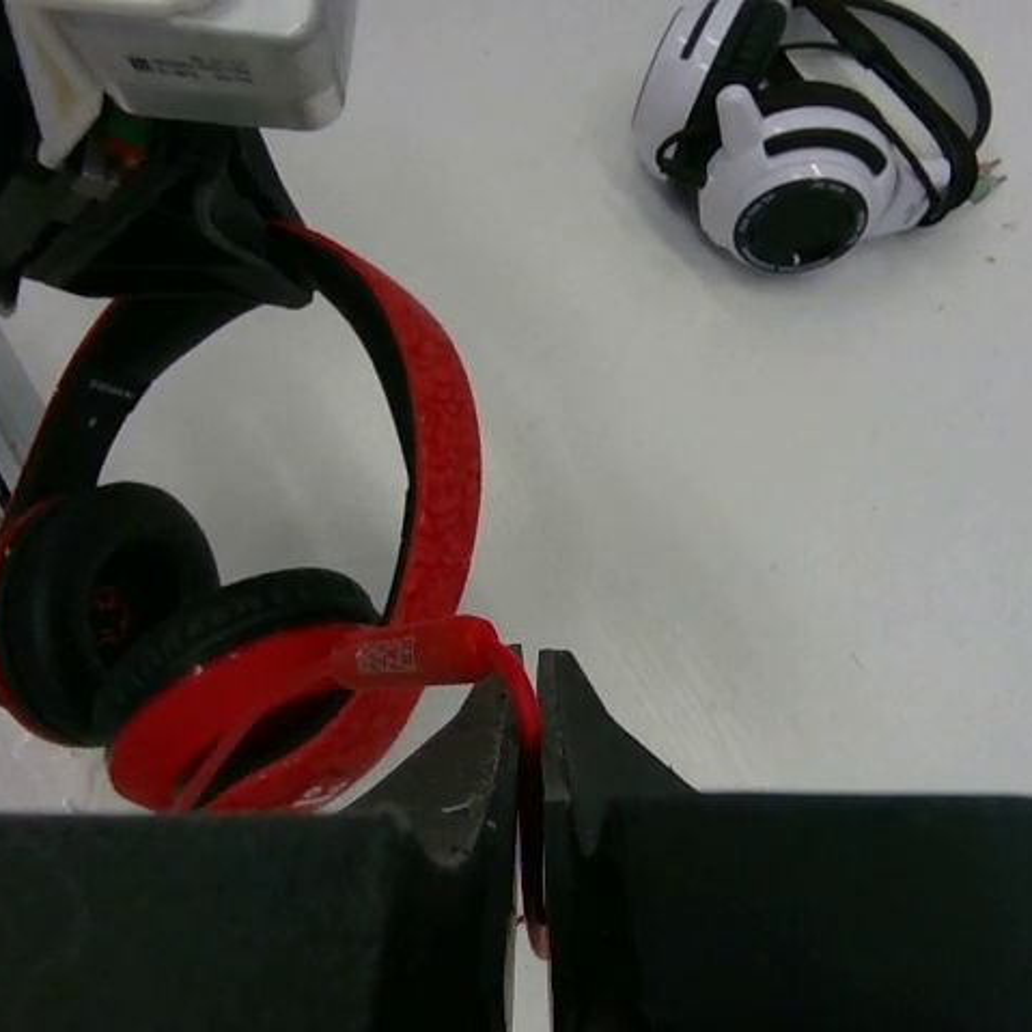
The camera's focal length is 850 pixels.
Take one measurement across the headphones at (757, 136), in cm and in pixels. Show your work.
Real size: about 19.4 cm
Edges: (634, 136), (983, 136)
Size in pixels = 983 - 634 = 349 px
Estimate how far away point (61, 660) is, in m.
0.25
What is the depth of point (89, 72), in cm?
14.8
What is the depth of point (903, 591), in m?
0.43
